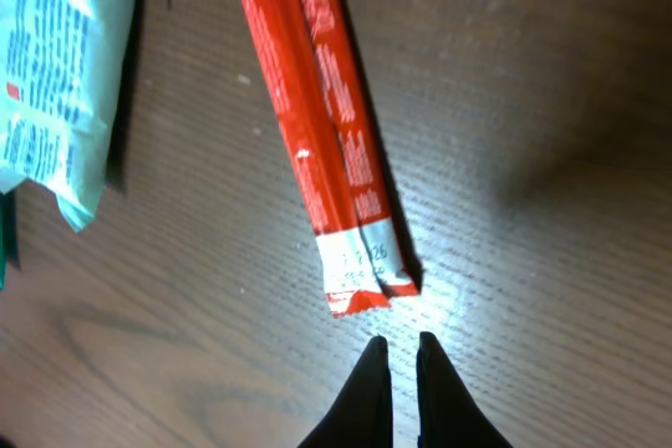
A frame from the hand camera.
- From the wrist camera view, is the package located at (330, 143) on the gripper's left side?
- yes
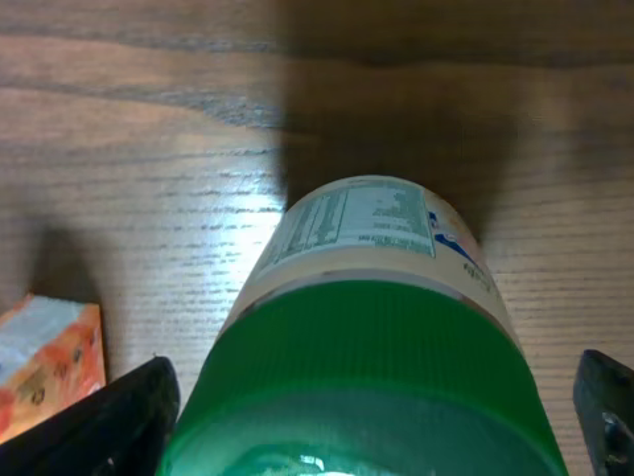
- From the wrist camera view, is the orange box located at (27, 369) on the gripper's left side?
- yes
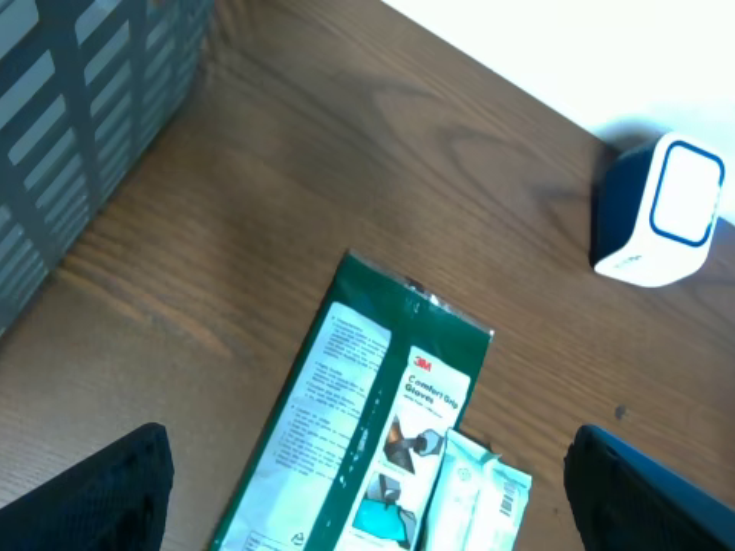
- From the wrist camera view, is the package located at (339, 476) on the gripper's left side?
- yes
